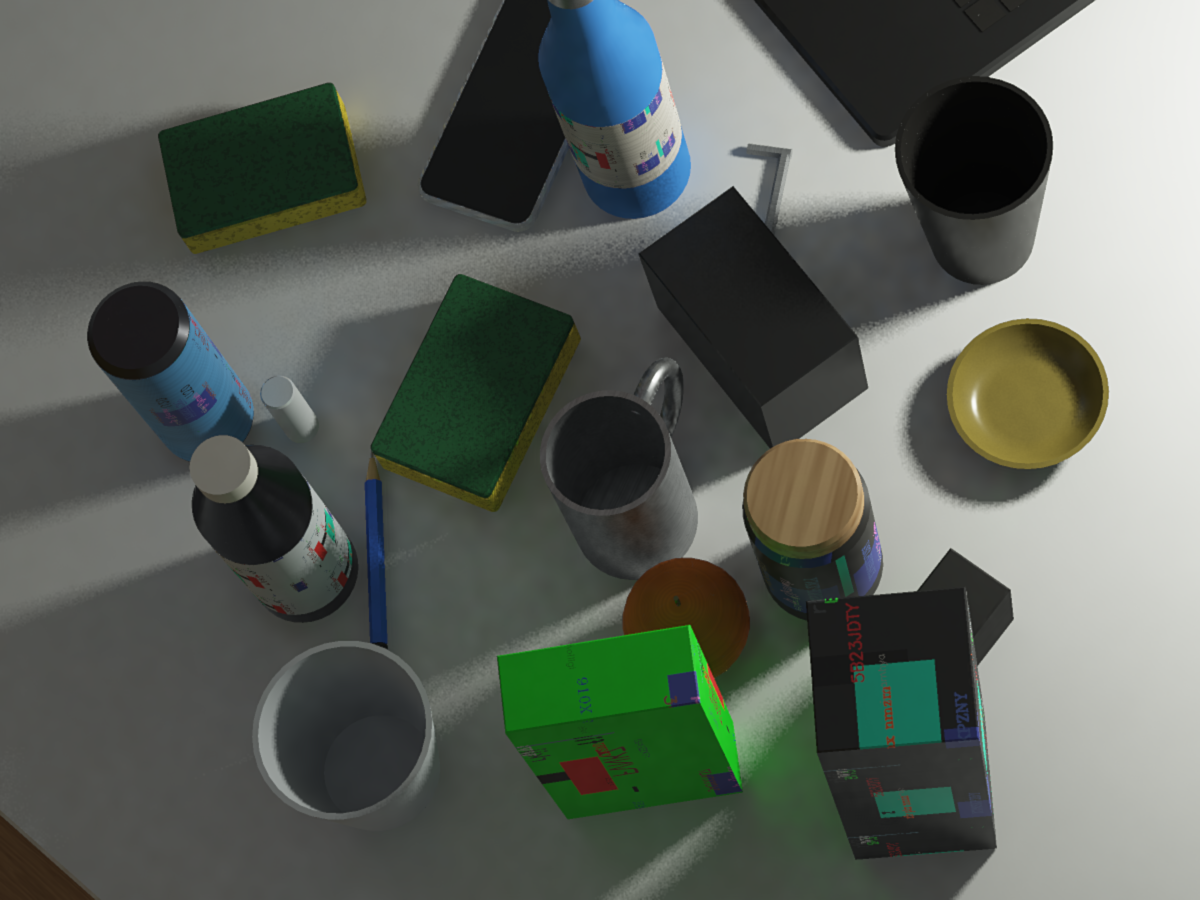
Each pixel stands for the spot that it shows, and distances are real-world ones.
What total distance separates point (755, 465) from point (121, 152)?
1.498 ft

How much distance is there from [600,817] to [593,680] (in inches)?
7.02

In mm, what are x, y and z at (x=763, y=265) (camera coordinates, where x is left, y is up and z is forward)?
(-83, 94, 1581)

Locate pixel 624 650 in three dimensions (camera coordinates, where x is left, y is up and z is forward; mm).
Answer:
(-11, -91, 1418)

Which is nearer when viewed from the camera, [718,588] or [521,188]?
[718,588]

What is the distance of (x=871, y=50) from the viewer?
168.2 cm

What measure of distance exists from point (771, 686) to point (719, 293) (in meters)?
0.201

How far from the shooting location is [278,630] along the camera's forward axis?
163.5cm

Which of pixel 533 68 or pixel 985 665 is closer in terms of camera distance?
pixel 985 665

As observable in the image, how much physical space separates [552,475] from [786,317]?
144 millimetres

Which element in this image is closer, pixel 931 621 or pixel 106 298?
pixel 931 621

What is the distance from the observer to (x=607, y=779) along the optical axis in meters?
1.511

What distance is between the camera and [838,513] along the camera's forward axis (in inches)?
58.45

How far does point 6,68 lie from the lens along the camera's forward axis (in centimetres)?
177.5

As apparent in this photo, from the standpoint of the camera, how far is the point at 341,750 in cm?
160.3

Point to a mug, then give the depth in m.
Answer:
[618,469], 1.632 m

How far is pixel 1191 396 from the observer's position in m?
1.601

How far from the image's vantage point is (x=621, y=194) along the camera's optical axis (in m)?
1.654
